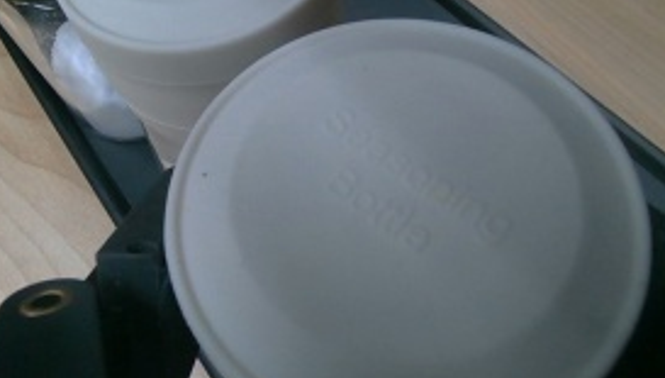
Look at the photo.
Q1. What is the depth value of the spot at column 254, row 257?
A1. Roughly 2.5 inches.

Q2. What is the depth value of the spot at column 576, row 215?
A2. Roughly 2.6 inches.

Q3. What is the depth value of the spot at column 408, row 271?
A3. Roughly 2.5 inches.

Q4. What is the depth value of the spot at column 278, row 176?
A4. Roughly 2.7 inches.

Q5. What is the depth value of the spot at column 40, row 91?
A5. Roughly 9.6 inches.

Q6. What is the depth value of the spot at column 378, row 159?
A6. Roughly 2.7 inches.

